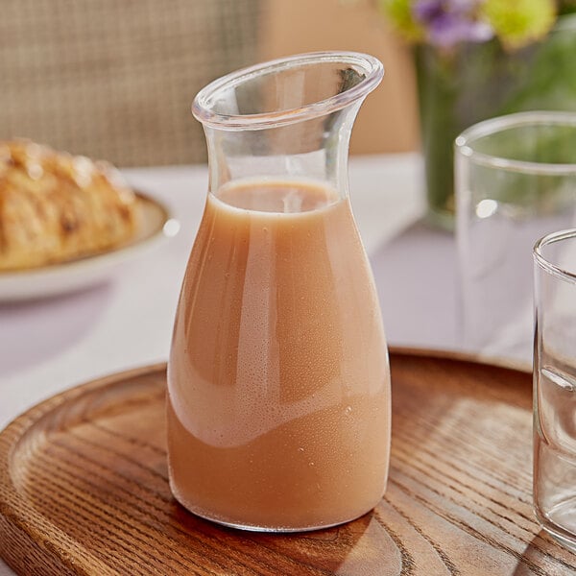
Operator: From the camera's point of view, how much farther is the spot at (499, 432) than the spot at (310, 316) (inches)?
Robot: 4.0
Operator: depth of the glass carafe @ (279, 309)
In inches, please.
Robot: 22.9
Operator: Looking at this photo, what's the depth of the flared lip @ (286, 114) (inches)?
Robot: 22.2
